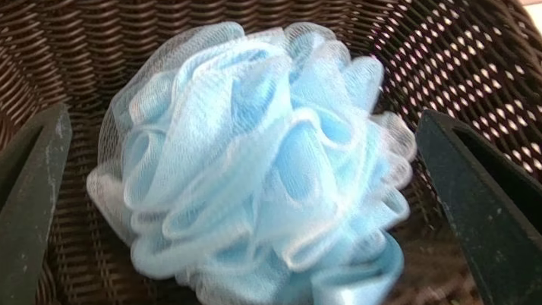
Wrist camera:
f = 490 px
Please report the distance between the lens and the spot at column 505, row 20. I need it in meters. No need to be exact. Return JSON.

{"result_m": 0.26}

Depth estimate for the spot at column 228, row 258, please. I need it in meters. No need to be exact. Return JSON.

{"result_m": 0.21}

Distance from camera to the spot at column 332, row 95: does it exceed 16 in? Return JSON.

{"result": false}

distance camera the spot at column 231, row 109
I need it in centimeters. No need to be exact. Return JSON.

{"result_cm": 21}

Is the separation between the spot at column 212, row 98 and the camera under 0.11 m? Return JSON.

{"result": false}

